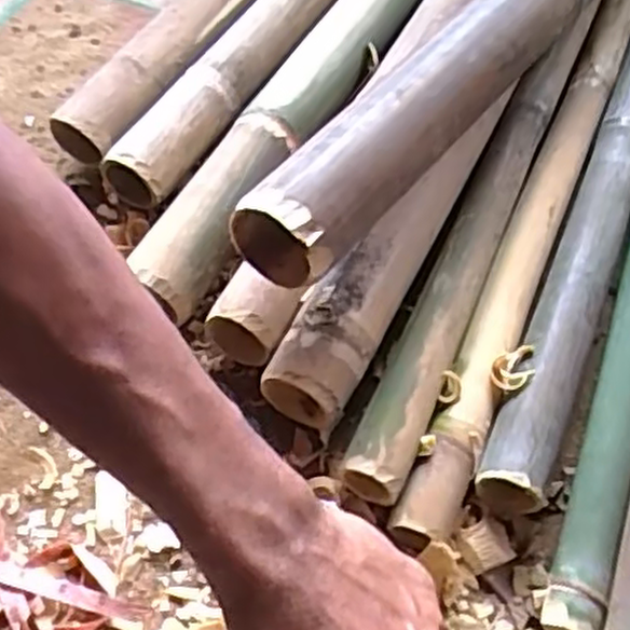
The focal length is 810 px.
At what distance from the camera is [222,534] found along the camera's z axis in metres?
0.33

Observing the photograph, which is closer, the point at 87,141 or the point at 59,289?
the point at 59,289

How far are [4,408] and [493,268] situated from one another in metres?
0.34

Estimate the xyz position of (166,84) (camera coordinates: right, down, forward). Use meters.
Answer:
(-0.116, -0.180, 0.619)

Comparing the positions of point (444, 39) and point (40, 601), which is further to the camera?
point (444, 39)

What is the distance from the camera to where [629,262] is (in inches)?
22.52

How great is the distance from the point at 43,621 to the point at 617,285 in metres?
0.43

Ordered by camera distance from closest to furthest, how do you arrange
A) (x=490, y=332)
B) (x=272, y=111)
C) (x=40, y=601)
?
1. (x=40, y=601)
2. (x=490, y=332)
3. (x=272, y=111)

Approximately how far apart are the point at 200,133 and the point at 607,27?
37.7cm

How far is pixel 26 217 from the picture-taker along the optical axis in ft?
0.99

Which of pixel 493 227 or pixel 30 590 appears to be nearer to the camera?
pixel 30 590

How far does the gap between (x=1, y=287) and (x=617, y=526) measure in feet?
1.18

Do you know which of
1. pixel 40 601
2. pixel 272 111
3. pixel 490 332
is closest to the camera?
pixel 40 601

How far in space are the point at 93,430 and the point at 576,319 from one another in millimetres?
333

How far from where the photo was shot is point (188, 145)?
58.8 cm

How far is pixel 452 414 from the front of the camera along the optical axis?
0.51m

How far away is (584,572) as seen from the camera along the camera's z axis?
45.9 centimetres

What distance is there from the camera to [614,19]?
2.297 ft

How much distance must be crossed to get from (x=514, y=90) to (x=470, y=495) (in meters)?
0.33

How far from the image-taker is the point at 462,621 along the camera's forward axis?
476 millimetres

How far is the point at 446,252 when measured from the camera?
0.55 meters

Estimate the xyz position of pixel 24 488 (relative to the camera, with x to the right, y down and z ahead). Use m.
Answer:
(-0.181, 0.107, 0.511)

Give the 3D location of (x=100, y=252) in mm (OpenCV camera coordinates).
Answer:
(-84, -25, 317)
